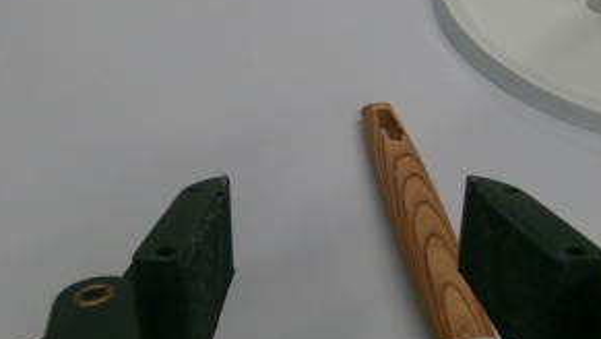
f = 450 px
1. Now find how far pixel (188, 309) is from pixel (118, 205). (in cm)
12.4 cm.
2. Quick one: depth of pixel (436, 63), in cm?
25.1 cm.
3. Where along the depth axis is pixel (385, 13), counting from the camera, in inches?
10.9 in.
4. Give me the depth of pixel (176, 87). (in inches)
8.9 in.
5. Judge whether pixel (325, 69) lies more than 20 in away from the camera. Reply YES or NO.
NO.
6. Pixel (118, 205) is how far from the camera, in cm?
18.2 cm.
